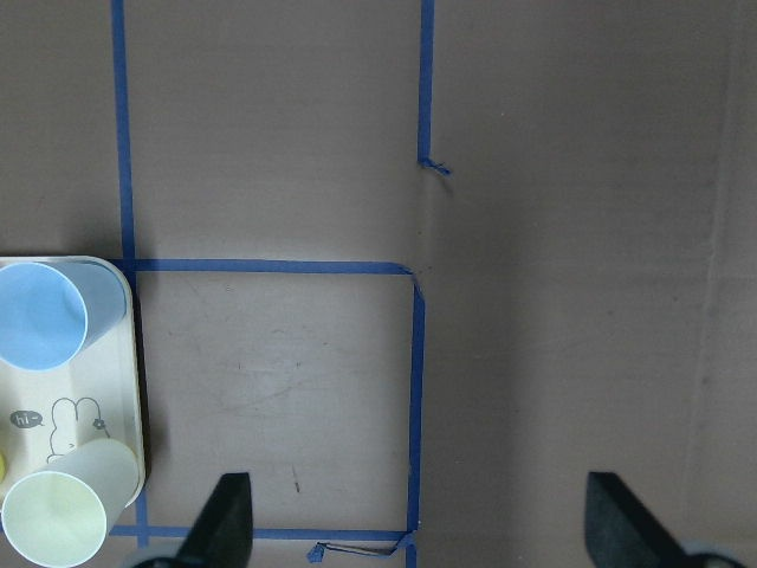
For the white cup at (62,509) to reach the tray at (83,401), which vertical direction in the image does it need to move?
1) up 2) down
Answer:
1)
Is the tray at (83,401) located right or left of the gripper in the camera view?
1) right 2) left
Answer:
2)
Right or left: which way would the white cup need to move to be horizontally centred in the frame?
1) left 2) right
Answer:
2)
